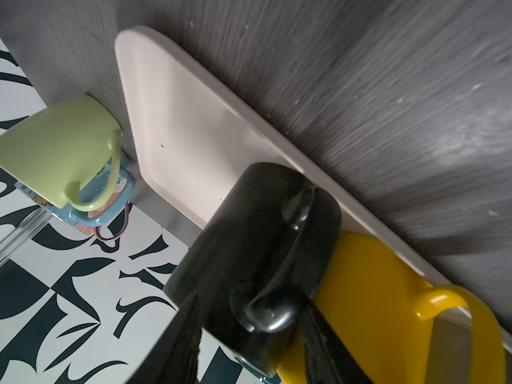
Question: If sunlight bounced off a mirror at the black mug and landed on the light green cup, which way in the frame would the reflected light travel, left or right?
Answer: left

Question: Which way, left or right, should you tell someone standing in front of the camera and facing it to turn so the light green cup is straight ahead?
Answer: right

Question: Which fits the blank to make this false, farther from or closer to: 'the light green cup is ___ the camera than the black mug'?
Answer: closer to

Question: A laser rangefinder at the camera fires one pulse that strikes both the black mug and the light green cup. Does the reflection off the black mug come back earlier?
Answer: yes

